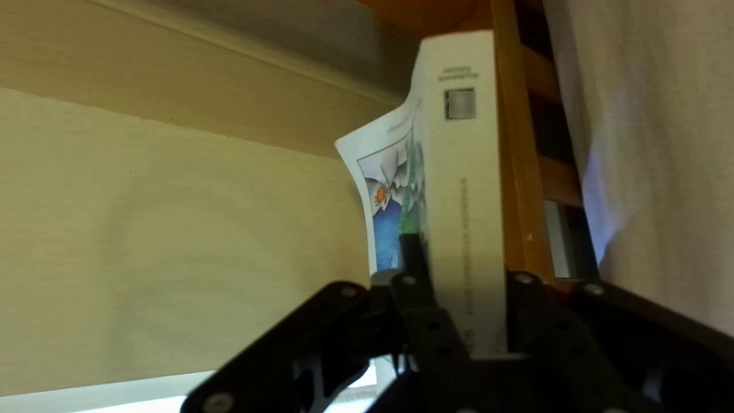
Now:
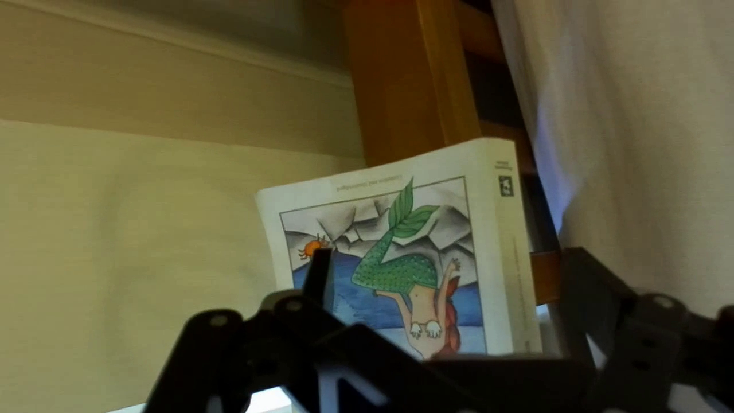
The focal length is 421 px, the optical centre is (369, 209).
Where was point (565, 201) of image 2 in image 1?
[610, 232]
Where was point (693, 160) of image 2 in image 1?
out of view
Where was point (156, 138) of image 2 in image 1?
[263, 145]
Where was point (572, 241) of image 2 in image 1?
[613, 272]
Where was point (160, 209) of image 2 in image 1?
[262, 204]
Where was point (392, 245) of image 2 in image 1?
moved
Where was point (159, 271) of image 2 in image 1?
[257, 256]
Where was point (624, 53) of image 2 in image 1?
[677, 107]
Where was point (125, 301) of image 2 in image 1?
[231, 279]
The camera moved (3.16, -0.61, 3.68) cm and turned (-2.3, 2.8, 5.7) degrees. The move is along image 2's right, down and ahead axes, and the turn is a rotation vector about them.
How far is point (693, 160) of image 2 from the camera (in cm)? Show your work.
Same point in image 1: out of view, so can't triangulate
Depth ≈ 22.2 cm
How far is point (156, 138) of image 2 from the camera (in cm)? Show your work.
Same point in image 1: (263, 145)
Lens distortion: small
Without the rotation = (263, 145) rotated by (2.3, -2.8, -5.7) degrees = (233, 139)
Parallax in x = 233 - 156 = 77 px
Pixels from centre = 233 - 369 = -136 px
Depth = (focal length × move right - pixels from centre × move ahead) / parallax = (421 × 3.16 - (-136) × 3.68) / 77 = (1330.36 - (-500.48)) / 77 = 1830.84 / 77 = 23.8 cm
